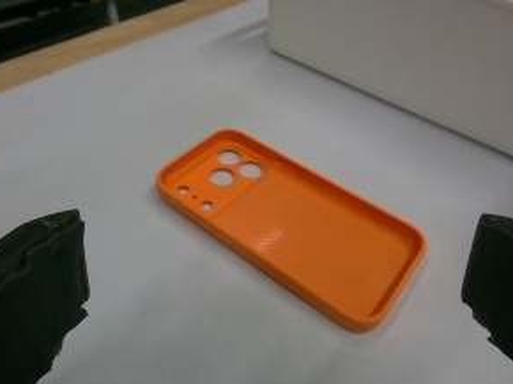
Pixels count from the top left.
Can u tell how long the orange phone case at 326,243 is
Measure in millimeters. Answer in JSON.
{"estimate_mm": 154}
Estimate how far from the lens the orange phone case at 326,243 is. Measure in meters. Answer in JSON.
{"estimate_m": 0.219}
